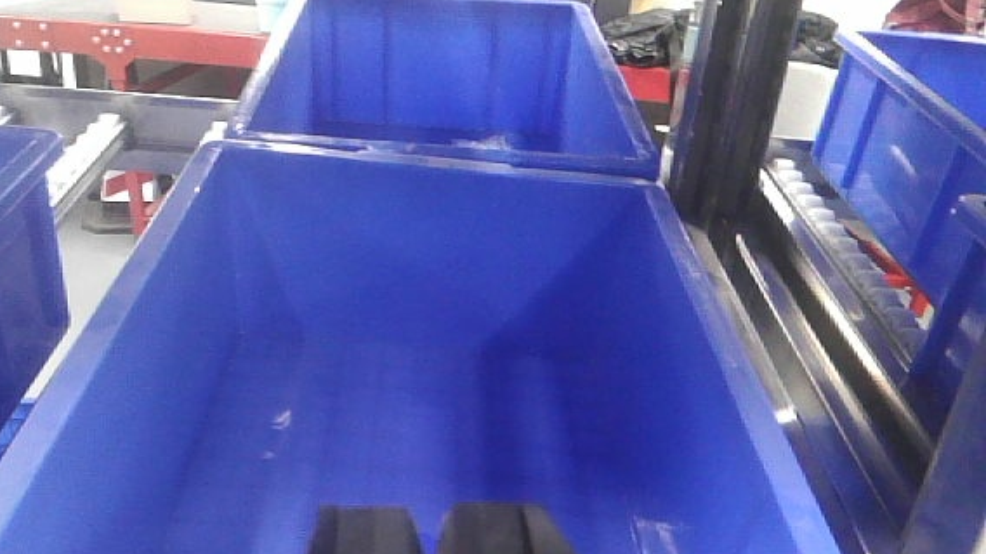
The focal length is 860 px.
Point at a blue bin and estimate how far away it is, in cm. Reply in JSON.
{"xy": [502, 80], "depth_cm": 107.5}
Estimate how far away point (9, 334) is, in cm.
62.0
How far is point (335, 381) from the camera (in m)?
0.699
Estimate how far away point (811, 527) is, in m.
0.373
